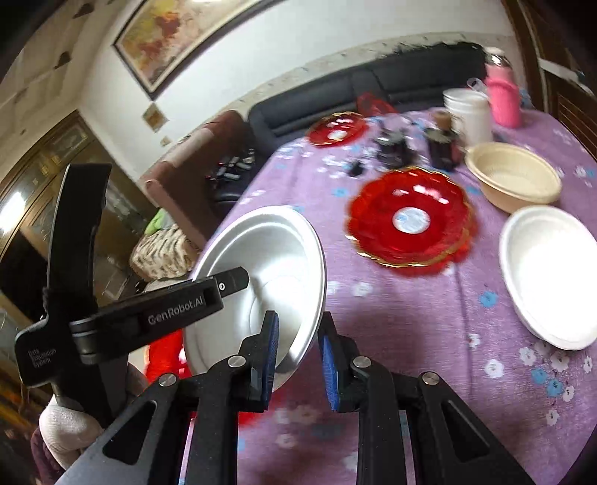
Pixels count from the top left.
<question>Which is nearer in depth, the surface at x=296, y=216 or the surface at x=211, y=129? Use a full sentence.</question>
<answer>Looking at the surface at x=296, y=216 and the surface at x=211, y=129, what sits nearer the lens is the surface at x=296, y=216.</answer>
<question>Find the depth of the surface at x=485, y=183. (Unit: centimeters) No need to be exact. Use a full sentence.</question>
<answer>The surface at x=485, y=183 lies at roughly 18 cm from the camera.</answer>
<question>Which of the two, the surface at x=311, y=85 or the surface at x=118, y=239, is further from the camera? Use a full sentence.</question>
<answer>From the camera's viewpoint, the farther of the surface at x=311, y=85 and the surface at x=118, y=239 is the surface at x=118, y=239.</answer>
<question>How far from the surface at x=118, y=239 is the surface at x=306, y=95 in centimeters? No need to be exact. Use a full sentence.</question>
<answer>The segment joining the surface at x=306, y=95 and the surface at x=118, y=239 has a length of 285 cm.</answer>
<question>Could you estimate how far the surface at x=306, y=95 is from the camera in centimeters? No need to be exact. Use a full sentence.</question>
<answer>The image puts the surface at x=306, y=95 at a depth of 120 cm.</answer>
